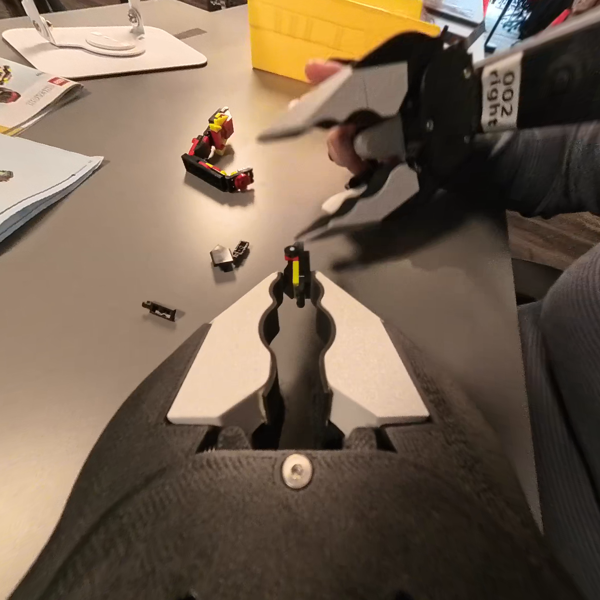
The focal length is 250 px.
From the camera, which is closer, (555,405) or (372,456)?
(372,456)

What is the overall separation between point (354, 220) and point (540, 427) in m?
0.203

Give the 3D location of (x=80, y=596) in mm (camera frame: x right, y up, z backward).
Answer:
(-32, -43, -36)

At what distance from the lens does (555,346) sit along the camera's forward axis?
196mm

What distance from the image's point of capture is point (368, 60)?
0.140 m

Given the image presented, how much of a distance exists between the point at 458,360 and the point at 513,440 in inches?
2.21

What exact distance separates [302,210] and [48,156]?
0.769ft

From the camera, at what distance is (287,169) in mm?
285

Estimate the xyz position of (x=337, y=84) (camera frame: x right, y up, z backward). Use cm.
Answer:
(2.1, 11.8, -13.8)

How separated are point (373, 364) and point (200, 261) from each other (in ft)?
0.541

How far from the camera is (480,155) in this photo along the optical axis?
273 mm

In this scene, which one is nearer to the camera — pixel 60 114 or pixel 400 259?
pixel 400 259

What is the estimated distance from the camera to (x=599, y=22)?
4.33 inches

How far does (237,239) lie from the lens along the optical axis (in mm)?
217

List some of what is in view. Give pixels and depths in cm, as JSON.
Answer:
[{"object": "grey sleeve", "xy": [551, 169], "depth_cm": 27.2}, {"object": "grey table", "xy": [113, 243], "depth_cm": 19.3}, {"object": "yellow bin", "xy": [324, 35], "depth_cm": 37.5}, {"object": "partly built lego model", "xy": [216, 152], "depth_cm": 27.9}]

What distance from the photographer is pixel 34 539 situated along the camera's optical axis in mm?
107

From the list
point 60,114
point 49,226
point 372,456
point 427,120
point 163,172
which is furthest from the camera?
point 60,114

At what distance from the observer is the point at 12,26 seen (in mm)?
359
